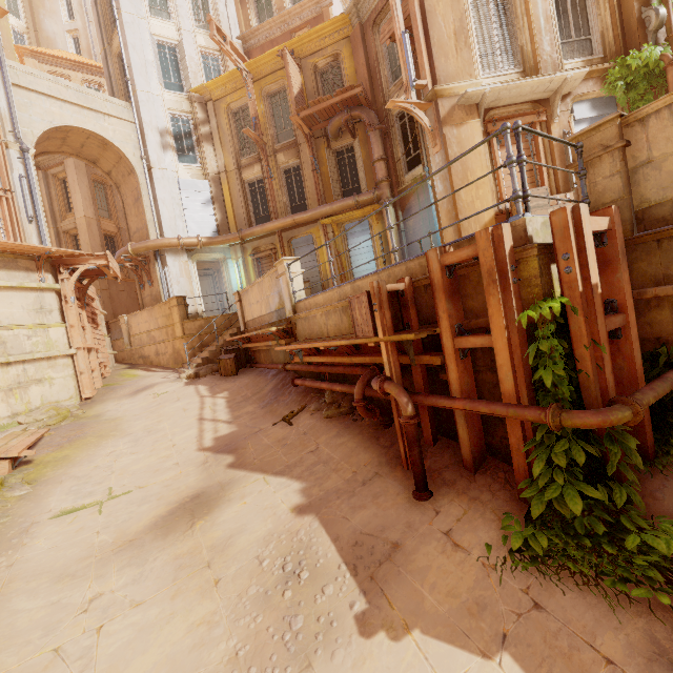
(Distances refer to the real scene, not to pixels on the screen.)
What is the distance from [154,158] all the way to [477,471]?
65.1 feet

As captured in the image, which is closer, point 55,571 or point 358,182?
point 55,571

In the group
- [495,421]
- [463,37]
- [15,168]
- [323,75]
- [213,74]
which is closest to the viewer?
[495,421]

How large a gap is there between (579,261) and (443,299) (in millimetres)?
1359

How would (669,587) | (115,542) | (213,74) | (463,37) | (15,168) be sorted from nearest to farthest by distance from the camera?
(669,587) < (115,542) < (463,37) < (15,168) < (213,74)

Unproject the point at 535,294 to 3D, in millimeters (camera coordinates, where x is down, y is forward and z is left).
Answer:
(-422, 3416, -2023)

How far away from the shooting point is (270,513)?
14.6 ft

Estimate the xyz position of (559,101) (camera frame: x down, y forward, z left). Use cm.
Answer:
(-606, 868, -576)

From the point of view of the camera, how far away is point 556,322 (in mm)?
3270

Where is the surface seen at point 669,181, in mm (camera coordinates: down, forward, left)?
(-1790, 3883, -3840)

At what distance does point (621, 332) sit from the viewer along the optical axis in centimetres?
353

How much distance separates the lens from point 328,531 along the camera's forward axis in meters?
3.93

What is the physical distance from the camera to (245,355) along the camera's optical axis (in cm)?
1243

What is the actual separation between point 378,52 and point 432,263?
15.9 metres

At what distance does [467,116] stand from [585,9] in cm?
498

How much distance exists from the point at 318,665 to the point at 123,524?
11.9ft

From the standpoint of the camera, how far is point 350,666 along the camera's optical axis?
2596 mm

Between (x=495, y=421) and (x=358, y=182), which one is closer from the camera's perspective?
(x=495, y=421)

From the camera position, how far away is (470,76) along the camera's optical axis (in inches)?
351

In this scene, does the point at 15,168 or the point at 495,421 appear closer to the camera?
the point at 495,421

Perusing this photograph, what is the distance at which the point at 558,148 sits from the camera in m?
8.95

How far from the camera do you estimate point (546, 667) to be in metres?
2.35

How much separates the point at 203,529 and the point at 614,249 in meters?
5.84
